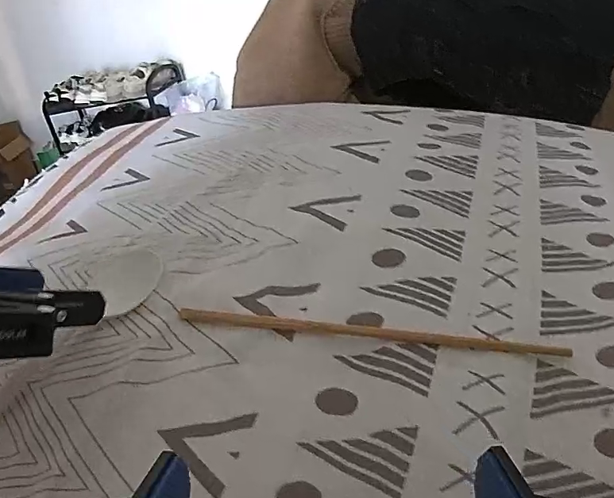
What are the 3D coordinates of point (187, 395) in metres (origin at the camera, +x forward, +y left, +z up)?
(0.215, 0.056, -0.067)

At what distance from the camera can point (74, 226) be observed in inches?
14.00

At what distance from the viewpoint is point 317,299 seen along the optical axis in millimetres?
249

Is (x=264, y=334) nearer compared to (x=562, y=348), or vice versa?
(x=562, y=348)

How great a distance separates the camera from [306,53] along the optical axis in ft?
1.664

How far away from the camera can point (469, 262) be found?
25.7cm

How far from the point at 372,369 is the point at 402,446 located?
0.041 m

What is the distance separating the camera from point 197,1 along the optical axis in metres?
1.638

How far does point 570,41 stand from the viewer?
15.76 inches

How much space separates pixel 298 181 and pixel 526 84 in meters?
0.264

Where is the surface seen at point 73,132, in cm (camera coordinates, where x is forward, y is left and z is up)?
(194.4, 102.2, 54.3)

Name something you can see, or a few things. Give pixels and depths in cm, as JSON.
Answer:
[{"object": "black garment", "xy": [490, 21], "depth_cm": 42.7}]

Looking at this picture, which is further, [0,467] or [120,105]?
[120,105]

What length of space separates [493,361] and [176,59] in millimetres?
1913

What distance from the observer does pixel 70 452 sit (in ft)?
0.642

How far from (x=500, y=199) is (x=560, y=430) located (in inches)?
6.81

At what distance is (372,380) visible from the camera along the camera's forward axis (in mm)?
206

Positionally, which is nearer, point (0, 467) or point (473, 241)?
point (0, 467)
